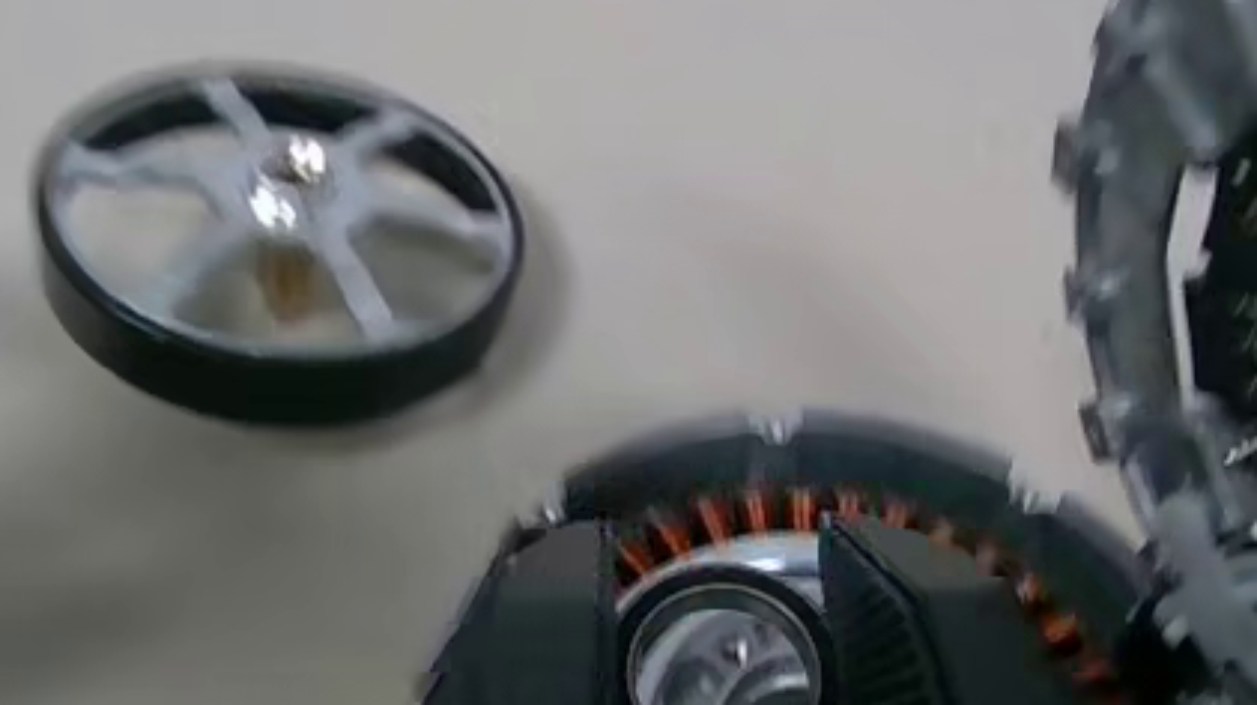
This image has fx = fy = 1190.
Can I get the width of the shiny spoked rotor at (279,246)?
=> 80mm.
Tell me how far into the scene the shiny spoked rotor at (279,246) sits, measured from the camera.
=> 199mm.
